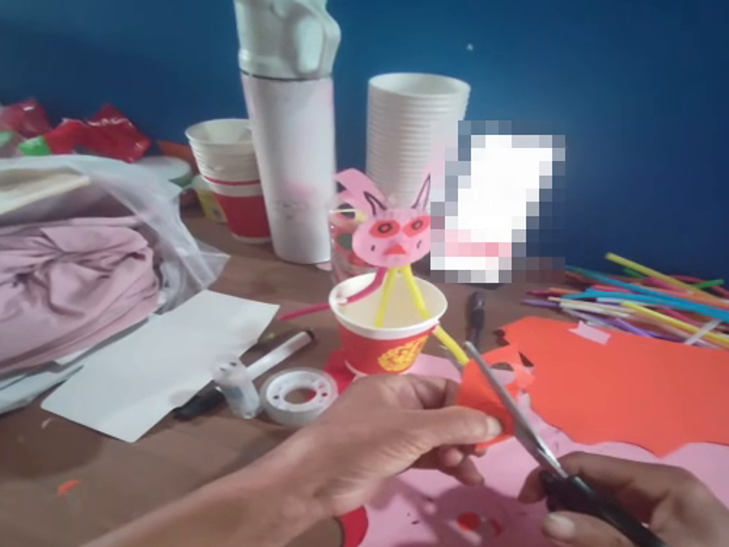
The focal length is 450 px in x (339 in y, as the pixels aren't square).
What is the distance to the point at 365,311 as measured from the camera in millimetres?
323

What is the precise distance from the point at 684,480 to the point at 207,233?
513mm

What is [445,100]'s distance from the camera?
0.386 m

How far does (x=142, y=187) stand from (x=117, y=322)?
0.456 feet

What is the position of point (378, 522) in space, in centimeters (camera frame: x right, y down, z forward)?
(0.7, 18.7, 22.5)

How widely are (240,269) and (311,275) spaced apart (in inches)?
2.93

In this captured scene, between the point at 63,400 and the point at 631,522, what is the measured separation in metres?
0.353

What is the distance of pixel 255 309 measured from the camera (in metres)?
0.392

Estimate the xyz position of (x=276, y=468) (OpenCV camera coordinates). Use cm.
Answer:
(-3.6, 10.3, 16.6)

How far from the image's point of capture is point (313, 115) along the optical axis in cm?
38.2

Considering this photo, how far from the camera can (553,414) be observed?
29.9 centimetres

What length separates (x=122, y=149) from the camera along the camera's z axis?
56.9cm

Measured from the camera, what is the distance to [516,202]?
43.7cm

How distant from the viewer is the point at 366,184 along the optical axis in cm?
22.4

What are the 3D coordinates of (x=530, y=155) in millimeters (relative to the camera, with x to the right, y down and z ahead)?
(152, -137, 456)

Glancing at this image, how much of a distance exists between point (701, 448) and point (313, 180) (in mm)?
397

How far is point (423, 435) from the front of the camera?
17.0 centimetres
